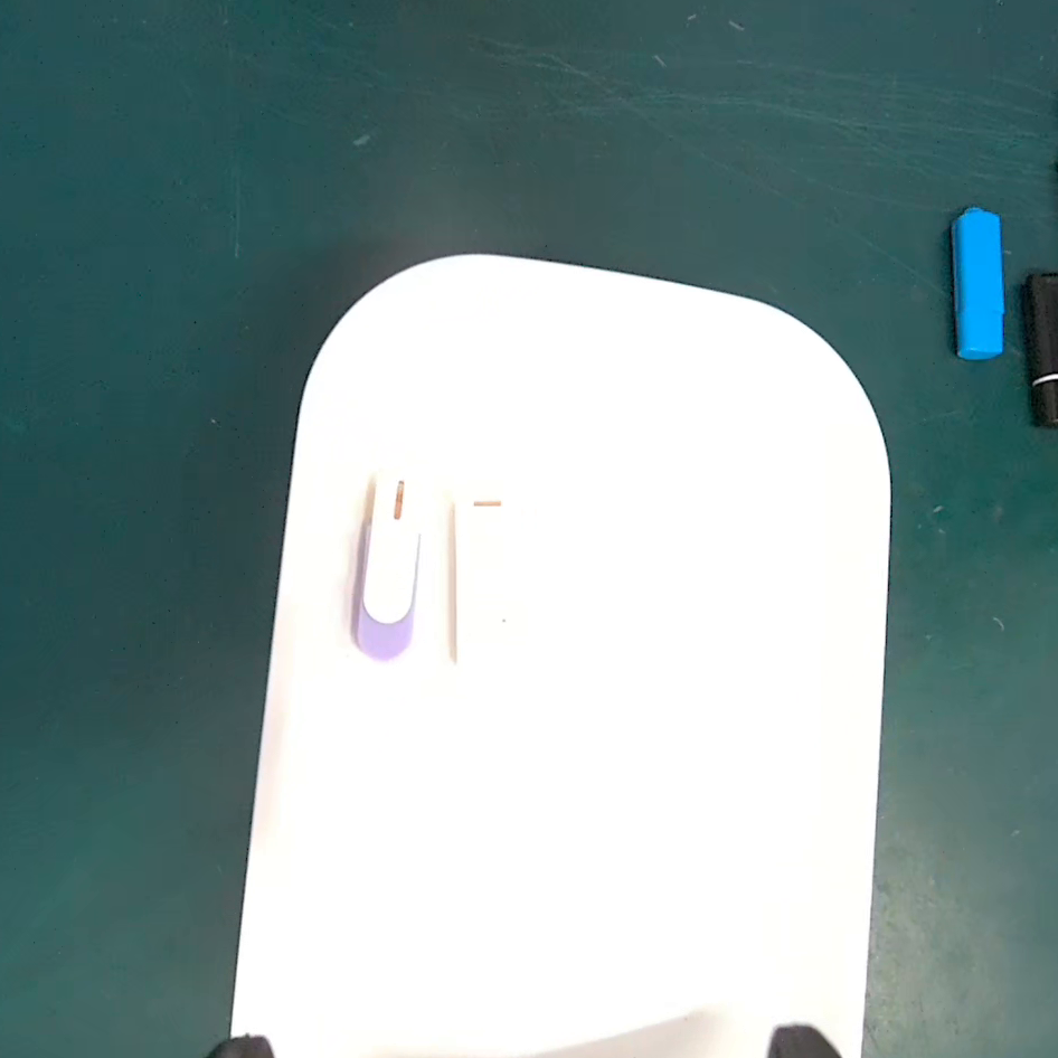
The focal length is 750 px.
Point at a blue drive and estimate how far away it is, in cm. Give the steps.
Position in the image: (975, 236)
Edge pixels: (975, 207), (981, 358)
Span in the image = √((981 − 975)² + (358 − 207)²) = 151 px
Actual span ≈ 5.4 cm
Distance = focal length × actual span ÷ span in the image = 750 × 5.4 ÷ 151 = 26.8 cm
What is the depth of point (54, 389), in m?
0.245
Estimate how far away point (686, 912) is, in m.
0.261
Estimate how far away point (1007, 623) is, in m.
0.285
